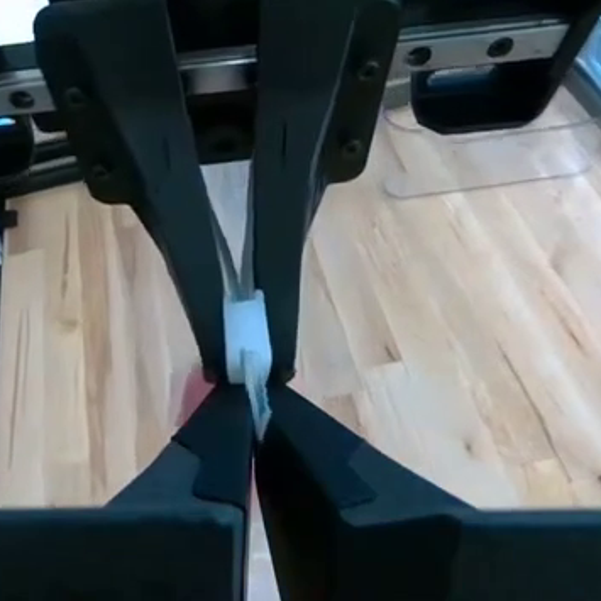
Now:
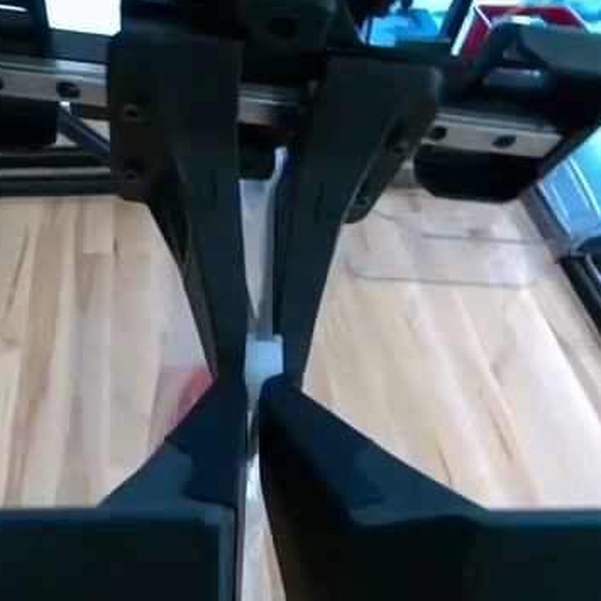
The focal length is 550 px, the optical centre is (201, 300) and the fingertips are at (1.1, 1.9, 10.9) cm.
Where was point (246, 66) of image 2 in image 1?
[179, 20]
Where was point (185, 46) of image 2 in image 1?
[108, 10]
